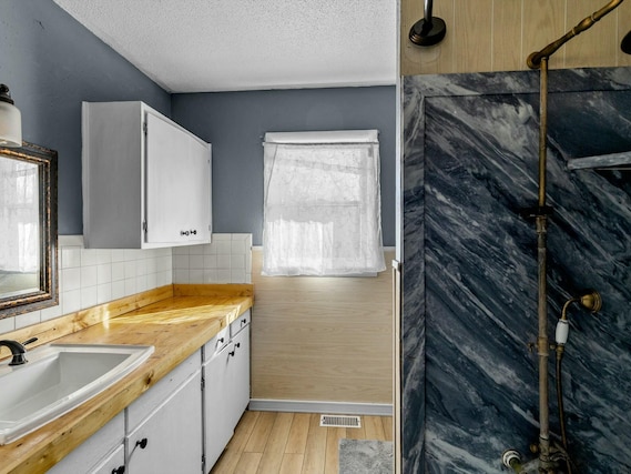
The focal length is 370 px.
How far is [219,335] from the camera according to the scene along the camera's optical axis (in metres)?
2.19

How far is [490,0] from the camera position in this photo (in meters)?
1.26

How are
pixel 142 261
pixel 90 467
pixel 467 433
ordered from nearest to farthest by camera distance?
pixel 90 467, pixel 467 433, pixel 142 261

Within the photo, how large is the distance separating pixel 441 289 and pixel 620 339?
595mm

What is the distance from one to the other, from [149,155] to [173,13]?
74cm

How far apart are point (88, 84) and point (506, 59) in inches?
82.1

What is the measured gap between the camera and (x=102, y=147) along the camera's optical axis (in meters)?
1.97

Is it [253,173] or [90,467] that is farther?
[253,173]

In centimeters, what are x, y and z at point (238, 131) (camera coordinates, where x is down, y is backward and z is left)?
(-84, -294, 61)

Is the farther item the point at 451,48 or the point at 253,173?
the point at 253,173

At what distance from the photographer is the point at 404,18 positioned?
1286 millimetres

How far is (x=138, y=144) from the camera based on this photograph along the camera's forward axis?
6.38 feet

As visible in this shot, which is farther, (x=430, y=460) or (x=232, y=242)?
(x=232, y=242)

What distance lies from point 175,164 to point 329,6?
1.27 m

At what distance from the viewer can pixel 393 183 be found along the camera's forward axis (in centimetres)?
281

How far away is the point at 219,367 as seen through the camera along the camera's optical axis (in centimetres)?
218

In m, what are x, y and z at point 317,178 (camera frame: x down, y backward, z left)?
(-0.45, -2.79, -0.02)

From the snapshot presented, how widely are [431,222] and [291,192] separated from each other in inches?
66.1

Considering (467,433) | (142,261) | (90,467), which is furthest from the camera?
(142,261)

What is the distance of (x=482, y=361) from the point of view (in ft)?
4.13

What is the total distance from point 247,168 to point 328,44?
112cm

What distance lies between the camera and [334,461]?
2.24m

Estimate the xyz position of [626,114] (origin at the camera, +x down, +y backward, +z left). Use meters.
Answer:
(-0.40, -1.20, -1.02)
